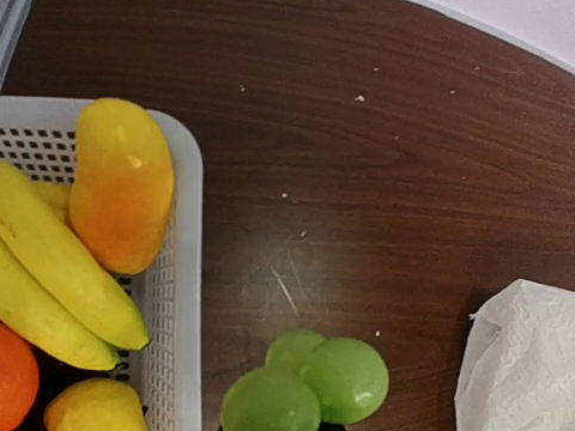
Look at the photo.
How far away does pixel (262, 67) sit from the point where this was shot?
That's 380 millimeters.
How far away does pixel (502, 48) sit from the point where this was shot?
That's 518 millimeters.
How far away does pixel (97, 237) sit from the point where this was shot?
That's 212 millimeters.
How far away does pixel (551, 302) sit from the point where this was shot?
That's 312 millimeters.
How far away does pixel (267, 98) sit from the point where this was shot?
That's 374 millimeters.
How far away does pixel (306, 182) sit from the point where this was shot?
That's 366 millimeters.
